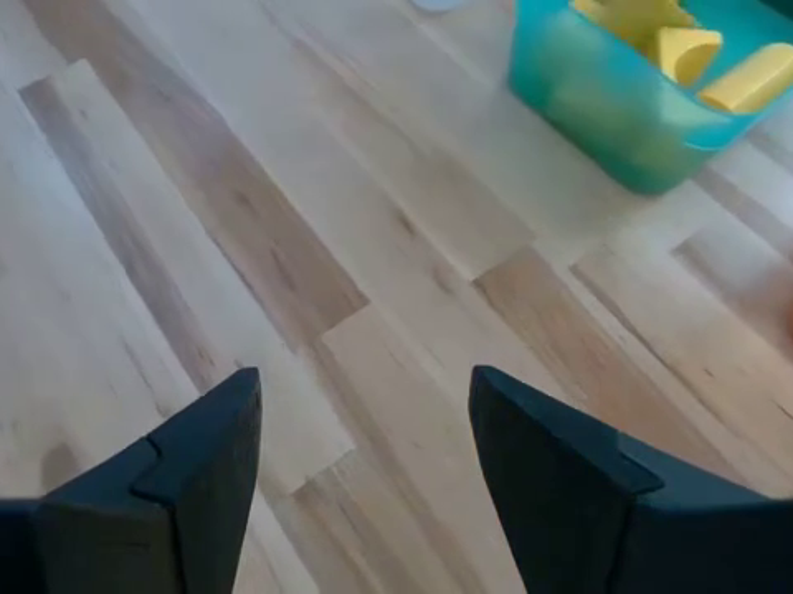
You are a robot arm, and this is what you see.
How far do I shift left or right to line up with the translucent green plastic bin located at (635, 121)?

Maybe 13.3 centimeters right.

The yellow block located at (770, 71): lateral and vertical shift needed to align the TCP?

Shift it 21.2 centimeters right and 6.9 centimeters up.

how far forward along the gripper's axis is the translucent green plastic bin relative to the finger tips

It's 16.2 centimeters.

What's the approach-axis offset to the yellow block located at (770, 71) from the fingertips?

19.2 centimeters forward.

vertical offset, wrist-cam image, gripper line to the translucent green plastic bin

4.7 centimeters up in the wrist view.

